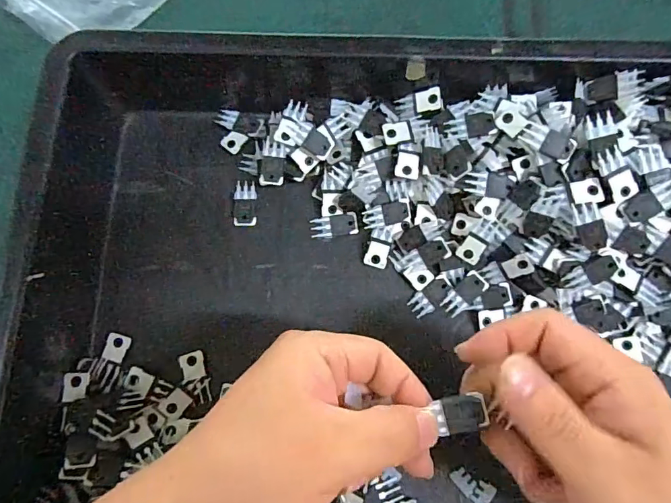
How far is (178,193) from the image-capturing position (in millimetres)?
336

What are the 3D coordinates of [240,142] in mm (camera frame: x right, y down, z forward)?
(-72, -82, 338)

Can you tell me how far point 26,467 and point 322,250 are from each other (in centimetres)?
21.2

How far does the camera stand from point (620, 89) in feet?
0.946

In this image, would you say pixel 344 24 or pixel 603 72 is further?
pixel 344 24

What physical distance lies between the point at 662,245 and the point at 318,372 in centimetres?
22.8

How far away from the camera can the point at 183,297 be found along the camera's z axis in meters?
0.320

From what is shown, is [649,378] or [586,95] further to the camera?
[586,95]

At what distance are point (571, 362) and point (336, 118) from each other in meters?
0.210

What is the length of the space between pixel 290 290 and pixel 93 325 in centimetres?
13.3

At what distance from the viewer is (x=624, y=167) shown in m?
0.276

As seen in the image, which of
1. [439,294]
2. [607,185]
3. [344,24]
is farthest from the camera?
[344,24]

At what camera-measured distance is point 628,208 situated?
27.7 cm

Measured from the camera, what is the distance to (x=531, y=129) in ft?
0.940

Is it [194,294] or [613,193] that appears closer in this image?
[613,193]

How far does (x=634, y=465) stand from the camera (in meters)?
0.174

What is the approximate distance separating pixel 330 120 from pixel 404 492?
9.74 inches

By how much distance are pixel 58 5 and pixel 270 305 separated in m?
0.304

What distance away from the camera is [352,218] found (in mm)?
328

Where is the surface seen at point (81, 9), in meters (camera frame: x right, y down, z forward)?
(-0.209, -0.199, 0.362)

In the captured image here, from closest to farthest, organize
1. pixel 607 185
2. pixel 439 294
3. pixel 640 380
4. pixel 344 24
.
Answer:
pixel 640 380, pixel 607 185, pixel 439 294, pixel 344 24

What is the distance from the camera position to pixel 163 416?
0.961 feet

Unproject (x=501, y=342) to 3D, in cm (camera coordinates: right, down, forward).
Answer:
(7.8, 4.3, 22.0)
